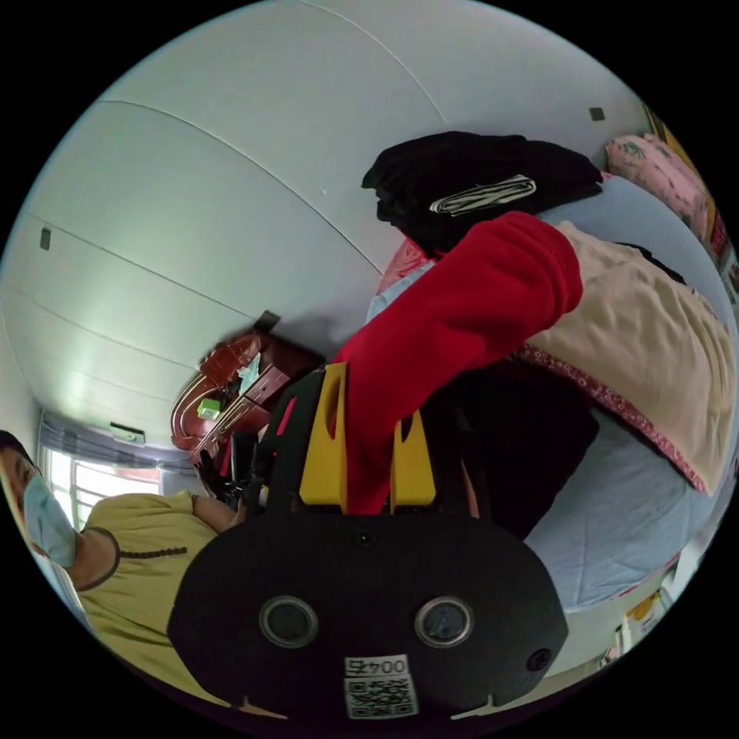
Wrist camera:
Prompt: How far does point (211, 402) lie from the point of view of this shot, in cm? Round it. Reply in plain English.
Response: The camera sees point (211, 402) at a depth of 125 cm.

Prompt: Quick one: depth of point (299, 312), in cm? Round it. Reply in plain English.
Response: The camera sees point (299, 312) at a depth of 96 cm.

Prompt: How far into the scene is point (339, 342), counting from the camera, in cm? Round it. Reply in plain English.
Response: The camera is separated from point (339, 342) by 119 cm.

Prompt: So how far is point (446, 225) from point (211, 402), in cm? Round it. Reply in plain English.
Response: The distance of point (446, 225) from point (211, 402) is about 162 cm.

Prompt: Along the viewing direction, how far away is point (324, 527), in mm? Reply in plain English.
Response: Relative to the camera, point (324, 527) sits at a depth of 46 mm.

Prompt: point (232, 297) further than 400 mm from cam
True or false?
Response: True.

